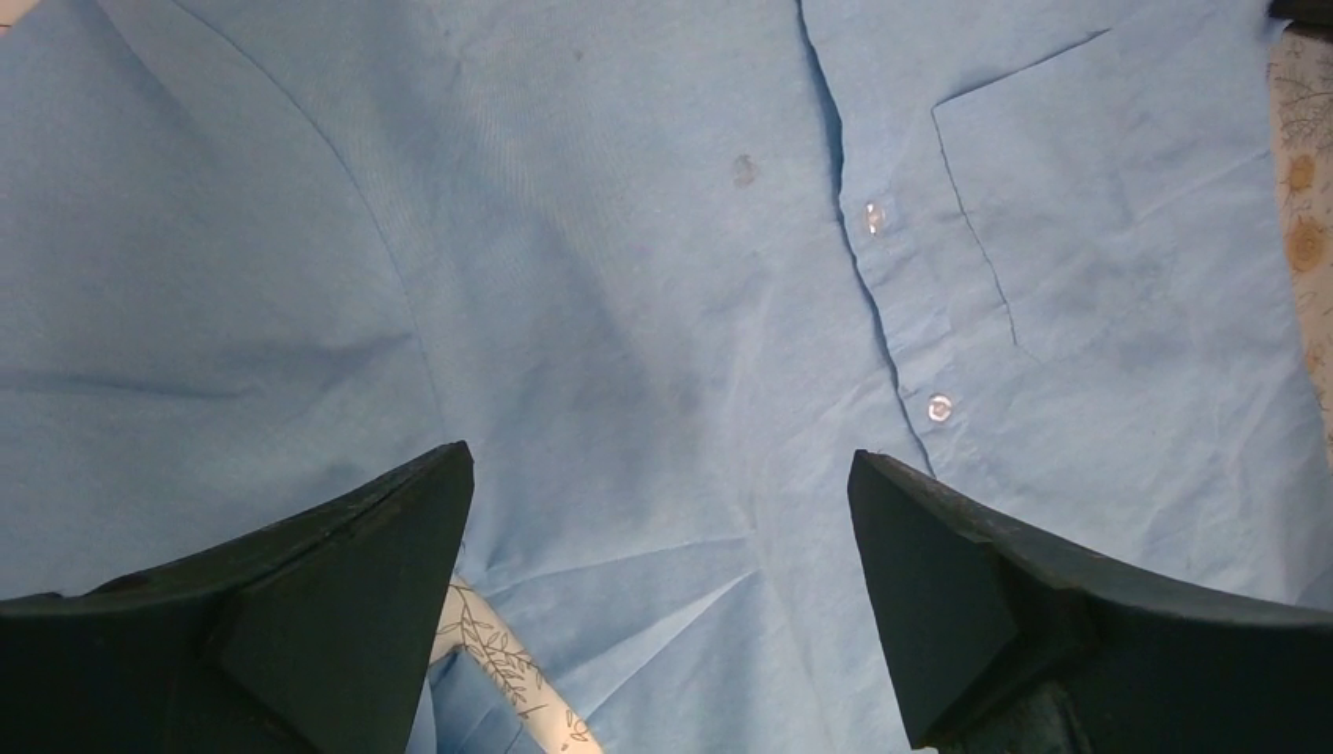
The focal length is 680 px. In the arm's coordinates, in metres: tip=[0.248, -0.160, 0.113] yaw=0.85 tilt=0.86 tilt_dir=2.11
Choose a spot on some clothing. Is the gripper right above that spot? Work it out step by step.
Clothing: at (640, 242)
Where the gripper would land: (570, 416)
Error right in the image ≈ 0.025 m
Error up in the image ≈ 0.064 m
Image right, in the arm's axes = (cos(yaw), sin(yaw)) = (cos(0.85), sin(0.85)) = (0.660, 0.751)
Image up, in the arm's axes = (-sin(yaw), cos(yaw)) = (-0.751, 0.660)
Move = error right × image right + error up × image up = 0.025 × (0.660, 0.751) + 0.064 × (-0.751, 0.660) = (-0.032, 0.061) m
Target = tip + move = (0.248, -0.160) + (-0.032, 0.061) = (0.216, -0.099) m
Length of the move = √((-0.032)² + 0.061²) = 0.069 m
Lined up (within 0.02 m)? 0.069 ≥ 0.02, so no
